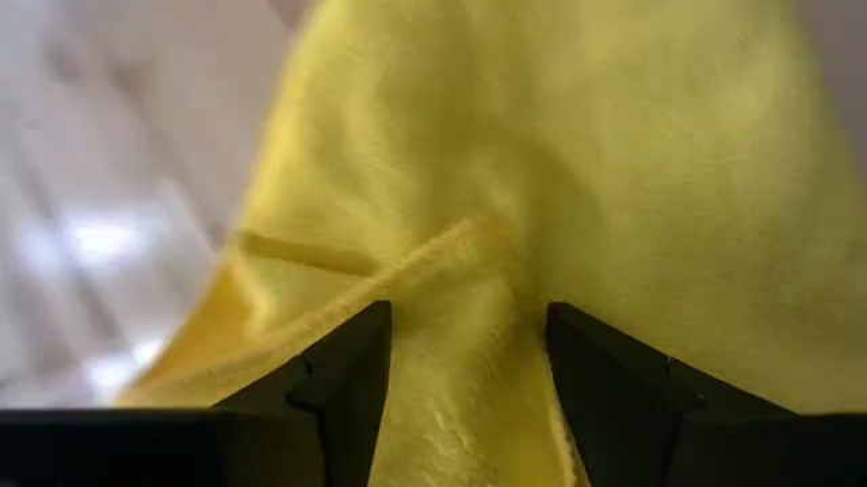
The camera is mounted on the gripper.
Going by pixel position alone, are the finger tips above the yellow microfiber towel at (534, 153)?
No.
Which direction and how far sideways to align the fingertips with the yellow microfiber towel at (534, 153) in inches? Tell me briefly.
It comes to 0.7 inches right.
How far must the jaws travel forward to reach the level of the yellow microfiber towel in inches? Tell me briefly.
Around 1.2 inches to go.
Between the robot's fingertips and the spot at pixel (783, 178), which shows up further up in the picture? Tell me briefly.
The spot at pixel (783, 178) is further up in the picture.
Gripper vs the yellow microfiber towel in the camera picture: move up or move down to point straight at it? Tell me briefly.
That's a move up.
